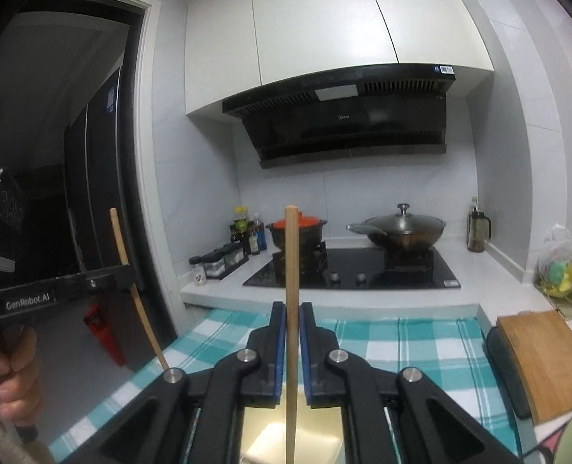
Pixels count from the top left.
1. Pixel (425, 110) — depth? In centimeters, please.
74 cm.
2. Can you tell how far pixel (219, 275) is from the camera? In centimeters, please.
94 cm.
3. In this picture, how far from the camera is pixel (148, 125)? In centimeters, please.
71 cm.
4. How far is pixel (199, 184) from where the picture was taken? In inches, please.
40 in.
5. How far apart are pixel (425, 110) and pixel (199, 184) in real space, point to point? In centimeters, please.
100 cm.
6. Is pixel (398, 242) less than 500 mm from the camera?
No.
